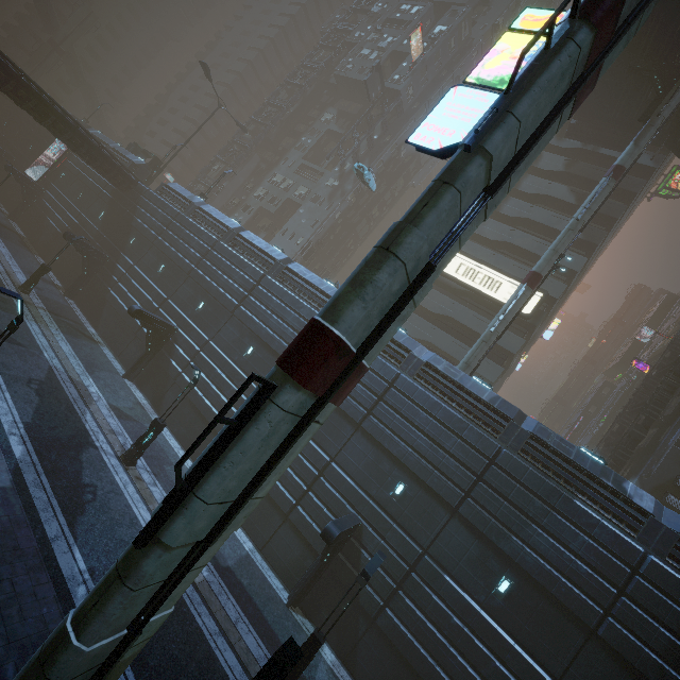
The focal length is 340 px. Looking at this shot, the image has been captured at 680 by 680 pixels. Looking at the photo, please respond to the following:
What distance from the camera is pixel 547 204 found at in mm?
32906

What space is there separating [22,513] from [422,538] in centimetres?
1512

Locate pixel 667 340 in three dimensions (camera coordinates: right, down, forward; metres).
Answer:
(36.57, 0.06, 37.94)

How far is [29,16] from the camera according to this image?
61594 millimetres

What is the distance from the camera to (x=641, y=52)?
24.4 metres

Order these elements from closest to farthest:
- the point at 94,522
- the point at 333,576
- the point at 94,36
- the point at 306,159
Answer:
the point at 94,522, the point at 333,576, the point at 306,159, the point at 94,36

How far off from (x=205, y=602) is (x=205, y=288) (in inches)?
756

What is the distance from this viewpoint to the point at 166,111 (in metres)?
64.9

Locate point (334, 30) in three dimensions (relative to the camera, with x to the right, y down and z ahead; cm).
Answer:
(-91, -4811, 5281)

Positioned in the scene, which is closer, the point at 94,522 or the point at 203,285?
the point at 94,522

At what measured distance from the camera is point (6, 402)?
1430 cm

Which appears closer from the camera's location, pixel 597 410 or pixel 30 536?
pixel 30 536

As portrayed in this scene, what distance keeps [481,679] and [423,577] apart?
3.79 m

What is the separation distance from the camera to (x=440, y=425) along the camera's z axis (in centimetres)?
1697

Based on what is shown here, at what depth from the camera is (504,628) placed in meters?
13.9

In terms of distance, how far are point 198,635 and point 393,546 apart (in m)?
8.44

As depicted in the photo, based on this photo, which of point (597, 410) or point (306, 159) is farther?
point (306, 159)

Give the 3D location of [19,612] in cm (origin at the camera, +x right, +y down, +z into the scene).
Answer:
(-807, 686, 856)

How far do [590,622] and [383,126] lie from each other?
162 feet

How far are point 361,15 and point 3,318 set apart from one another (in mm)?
67608

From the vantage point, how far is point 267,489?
24.0 ft

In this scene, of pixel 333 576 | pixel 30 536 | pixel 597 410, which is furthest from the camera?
pixel 597 410

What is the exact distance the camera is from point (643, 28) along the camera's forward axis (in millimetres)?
23312
